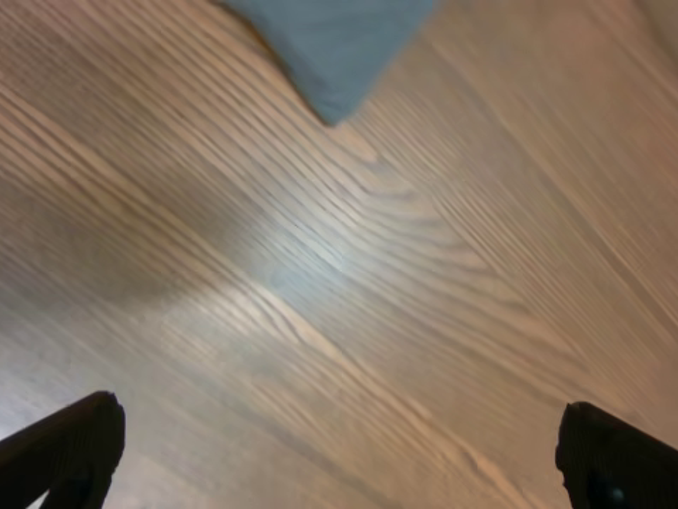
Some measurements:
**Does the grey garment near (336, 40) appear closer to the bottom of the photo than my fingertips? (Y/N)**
N.

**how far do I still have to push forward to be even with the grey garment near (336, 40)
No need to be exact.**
Roughly 24 centimeters.

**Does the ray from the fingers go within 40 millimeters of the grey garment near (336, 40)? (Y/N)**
N

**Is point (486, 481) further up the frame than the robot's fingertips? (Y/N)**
N.

